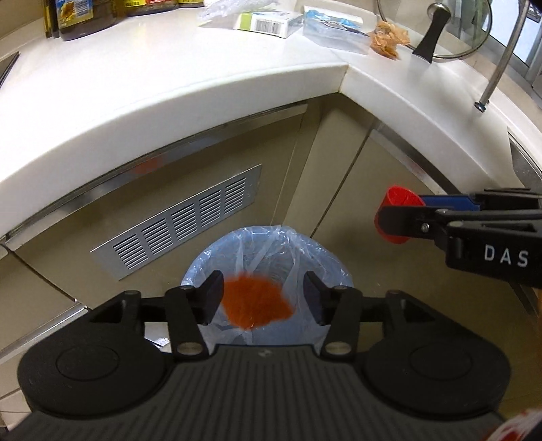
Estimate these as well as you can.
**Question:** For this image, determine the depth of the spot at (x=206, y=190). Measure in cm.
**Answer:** 27.9 cm

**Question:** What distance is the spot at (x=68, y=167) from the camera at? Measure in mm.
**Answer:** 120 mm

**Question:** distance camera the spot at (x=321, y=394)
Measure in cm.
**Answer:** 4.4 cm

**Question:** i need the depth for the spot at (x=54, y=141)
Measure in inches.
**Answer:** 4.2 in

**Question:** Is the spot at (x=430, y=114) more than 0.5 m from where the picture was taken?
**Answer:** Nope

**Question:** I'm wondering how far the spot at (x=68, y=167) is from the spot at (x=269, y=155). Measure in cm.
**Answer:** 23.9 cm

